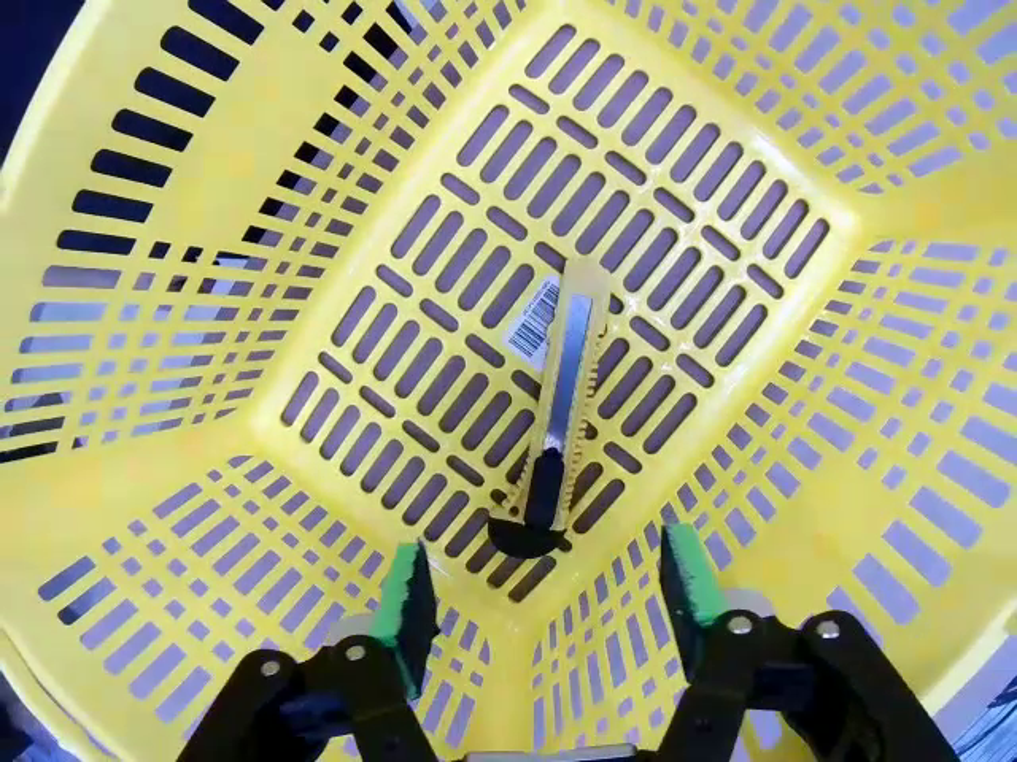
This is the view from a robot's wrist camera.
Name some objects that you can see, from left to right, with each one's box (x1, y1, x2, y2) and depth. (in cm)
1. yellow plastic basket: [0, 0, 1017, 760], 21.7 cm
2. yellow utility knife: [488, 259, 610, 557], 26.4 cm

